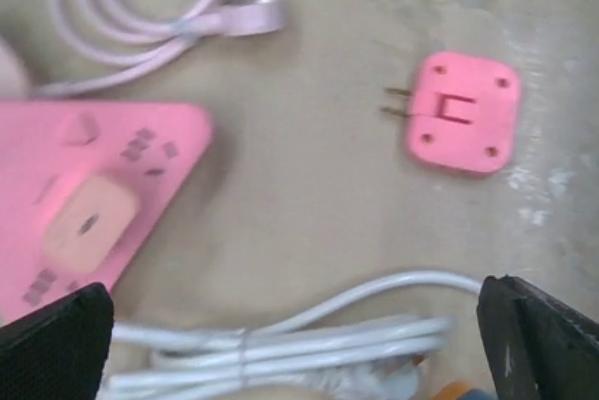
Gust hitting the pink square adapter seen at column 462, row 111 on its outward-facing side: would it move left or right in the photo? left
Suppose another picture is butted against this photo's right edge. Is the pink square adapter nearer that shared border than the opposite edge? yes
